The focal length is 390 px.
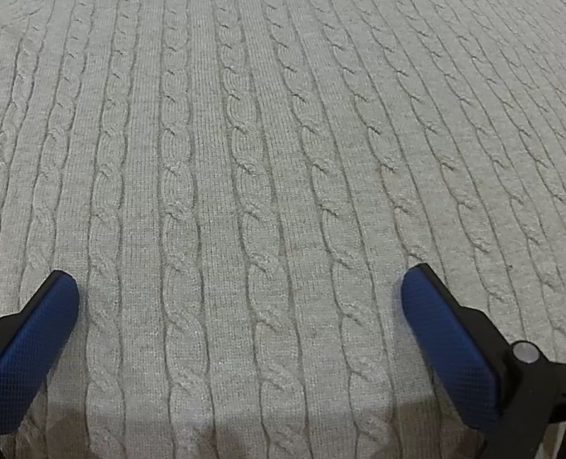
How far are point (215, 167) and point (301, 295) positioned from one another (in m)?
0.05

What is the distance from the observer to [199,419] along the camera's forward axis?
0.10 metres

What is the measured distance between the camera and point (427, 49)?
17.1 cm

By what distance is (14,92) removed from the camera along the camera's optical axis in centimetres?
13.3

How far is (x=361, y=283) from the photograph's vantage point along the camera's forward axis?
116 millimetres

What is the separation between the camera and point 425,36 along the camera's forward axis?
17.6 cm

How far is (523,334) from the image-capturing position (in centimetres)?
11.1

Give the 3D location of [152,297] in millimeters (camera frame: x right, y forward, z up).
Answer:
(-38, 108, -21)

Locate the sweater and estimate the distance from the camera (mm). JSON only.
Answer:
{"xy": [242, 132], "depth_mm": 137}

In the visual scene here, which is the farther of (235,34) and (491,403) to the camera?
(235,34)

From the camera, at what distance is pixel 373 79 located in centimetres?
15.6

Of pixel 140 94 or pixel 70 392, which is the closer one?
pixel 70 392

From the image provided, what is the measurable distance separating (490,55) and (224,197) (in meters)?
0.17

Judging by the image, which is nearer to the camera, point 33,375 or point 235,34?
point 33,375

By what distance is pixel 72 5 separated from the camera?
0.17 m

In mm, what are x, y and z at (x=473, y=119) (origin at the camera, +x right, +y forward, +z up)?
(85, 151, 45)

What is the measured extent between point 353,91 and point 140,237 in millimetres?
102

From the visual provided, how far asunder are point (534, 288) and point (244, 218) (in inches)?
4.23
